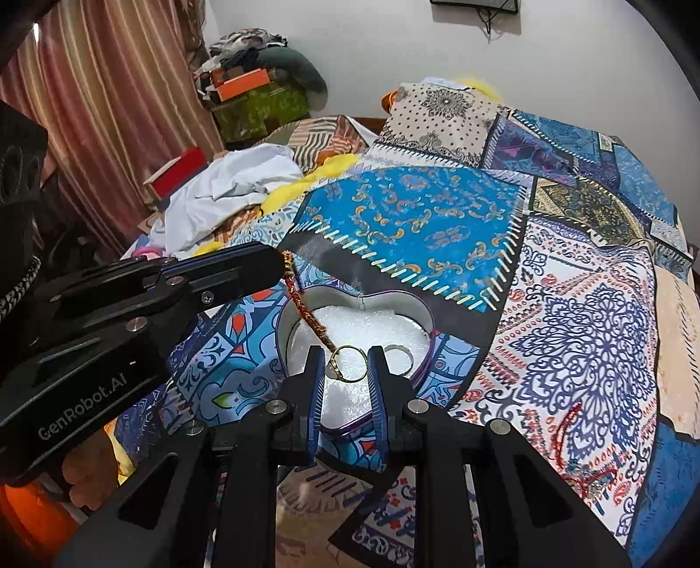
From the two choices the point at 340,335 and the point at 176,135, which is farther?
the point at 176,135

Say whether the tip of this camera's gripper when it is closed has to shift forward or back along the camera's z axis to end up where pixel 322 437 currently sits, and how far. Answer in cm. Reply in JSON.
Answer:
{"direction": "forward", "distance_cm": 2.0}

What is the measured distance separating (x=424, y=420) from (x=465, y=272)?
0.555 ft

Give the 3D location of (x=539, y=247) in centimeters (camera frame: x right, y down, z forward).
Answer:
(18.8, -3.9, 20.4)

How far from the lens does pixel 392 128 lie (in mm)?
488

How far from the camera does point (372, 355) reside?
4.42 inches

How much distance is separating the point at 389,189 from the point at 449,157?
0.247 meters

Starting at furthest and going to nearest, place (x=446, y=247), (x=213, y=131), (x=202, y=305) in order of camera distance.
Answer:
1. (x=213, y=131)
2. (x=446, y=247)
3. (x=202, y=305)

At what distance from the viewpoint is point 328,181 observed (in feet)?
1.365

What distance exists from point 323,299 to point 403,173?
0.197 meters

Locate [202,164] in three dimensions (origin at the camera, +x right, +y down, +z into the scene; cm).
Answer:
(-58.4, -52.6, 95.0)

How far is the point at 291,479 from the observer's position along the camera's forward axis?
12.9 centimetres

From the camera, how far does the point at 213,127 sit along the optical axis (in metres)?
1.343

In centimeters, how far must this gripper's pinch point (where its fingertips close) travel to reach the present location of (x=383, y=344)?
4.1

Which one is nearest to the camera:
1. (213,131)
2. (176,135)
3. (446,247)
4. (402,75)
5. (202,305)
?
(202,305)

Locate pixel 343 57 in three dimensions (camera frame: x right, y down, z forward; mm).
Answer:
(16, -1296, 1097)

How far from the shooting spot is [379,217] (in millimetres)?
256

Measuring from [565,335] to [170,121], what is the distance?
1.902 m

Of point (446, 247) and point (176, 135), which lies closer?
point (446, 247)

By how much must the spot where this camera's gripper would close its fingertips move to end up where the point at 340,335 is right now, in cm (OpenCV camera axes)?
(-0.1, -0.6, 4.5)

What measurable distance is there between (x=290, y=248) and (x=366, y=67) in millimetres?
1452

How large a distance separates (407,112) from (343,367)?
0.542 meters

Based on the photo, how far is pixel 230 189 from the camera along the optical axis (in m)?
0.624

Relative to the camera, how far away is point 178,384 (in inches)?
7.58

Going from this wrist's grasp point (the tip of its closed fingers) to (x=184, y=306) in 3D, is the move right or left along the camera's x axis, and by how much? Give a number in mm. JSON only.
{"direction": "left", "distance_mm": 51}

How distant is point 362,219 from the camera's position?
253 millimetres

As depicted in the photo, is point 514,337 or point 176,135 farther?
point 176,135
